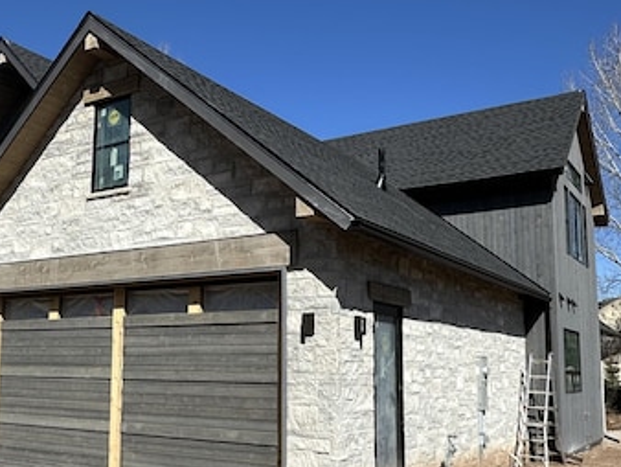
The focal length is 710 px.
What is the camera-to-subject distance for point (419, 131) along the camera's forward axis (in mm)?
18489

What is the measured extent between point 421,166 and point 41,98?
8840mm

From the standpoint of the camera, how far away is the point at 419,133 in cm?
1836

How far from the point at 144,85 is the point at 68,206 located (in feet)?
6.87

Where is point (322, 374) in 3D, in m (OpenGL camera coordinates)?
(0.12, -1.52, -7.61)

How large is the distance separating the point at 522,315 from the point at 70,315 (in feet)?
29.3

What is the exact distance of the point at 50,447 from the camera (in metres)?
9.78

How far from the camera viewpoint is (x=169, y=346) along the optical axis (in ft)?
29.4

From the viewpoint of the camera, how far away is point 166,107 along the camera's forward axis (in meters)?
9.28

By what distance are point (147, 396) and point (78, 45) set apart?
484cm

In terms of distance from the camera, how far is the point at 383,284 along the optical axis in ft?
28.6

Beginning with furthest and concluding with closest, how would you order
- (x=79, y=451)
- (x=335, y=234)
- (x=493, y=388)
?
1. (x=493, y=388)
2. (x=79, y=451)
3. (x=335, y=234)

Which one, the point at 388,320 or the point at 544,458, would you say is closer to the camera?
the point at 388,320

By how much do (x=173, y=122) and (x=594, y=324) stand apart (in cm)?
1369

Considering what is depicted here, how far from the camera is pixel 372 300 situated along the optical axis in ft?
27.7

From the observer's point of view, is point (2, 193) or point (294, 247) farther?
point (2, 193)

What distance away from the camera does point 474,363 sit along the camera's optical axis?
11.6m

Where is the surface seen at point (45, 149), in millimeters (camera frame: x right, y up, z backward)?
(-4021, 1271, -10458)

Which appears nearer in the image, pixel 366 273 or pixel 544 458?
pixel 366 273

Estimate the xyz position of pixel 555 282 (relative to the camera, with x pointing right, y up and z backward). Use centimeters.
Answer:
(473, -97, -1435)

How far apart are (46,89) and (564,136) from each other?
412 inches

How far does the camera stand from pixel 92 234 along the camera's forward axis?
9668 mm

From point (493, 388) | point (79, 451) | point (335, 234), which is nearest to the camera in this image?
point (335, 234)
